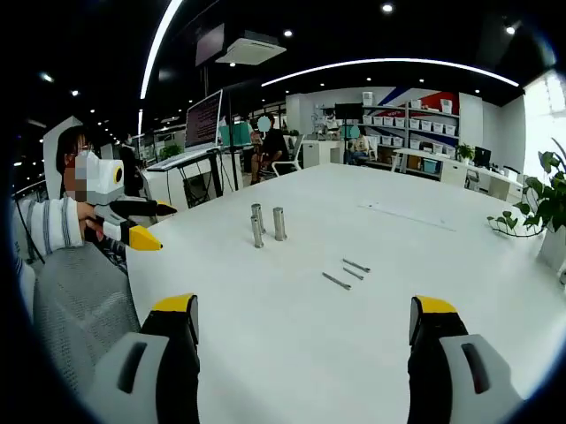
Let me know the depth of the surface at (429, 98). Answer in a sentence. Measured from the camera, the surface at (429, 98) is 3.037m away.
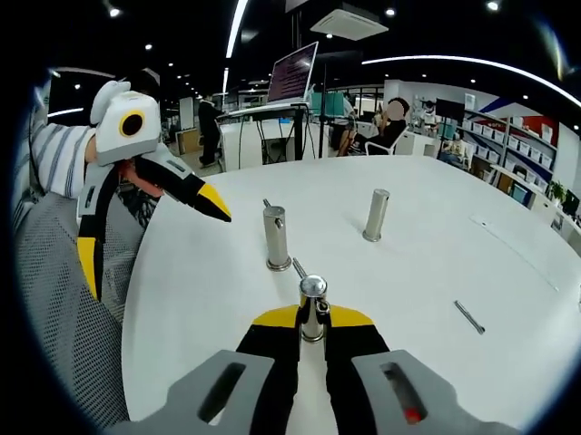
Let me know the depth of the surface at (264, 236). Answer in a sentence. Measured from the camera, the surface at (264, 236) is 0.237m away.
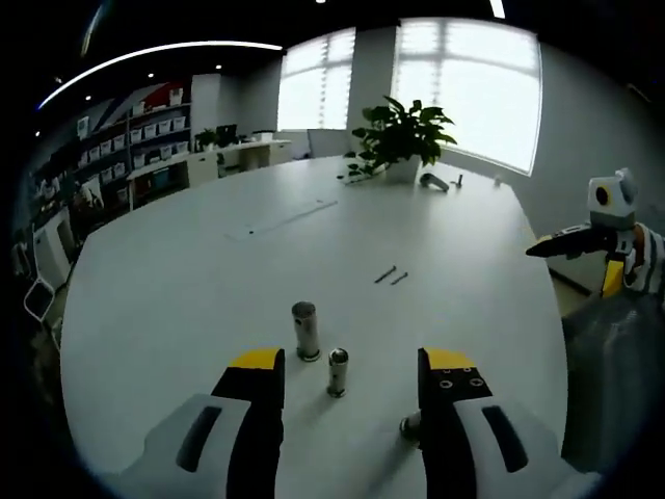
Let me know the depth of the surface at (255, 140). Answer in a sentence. Measured from the camera, the surface at (255, 140) is 3.125m away.
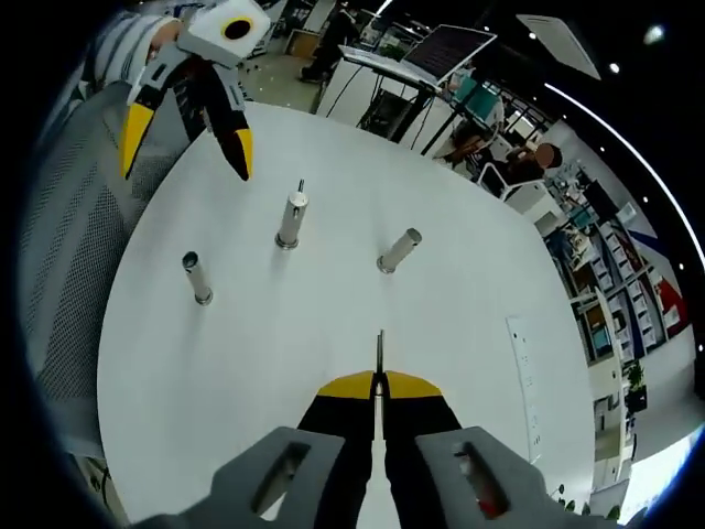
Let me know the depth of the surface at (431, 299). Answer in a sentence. Measured from the camera, the surface at (431, 299) is 0.296m away.
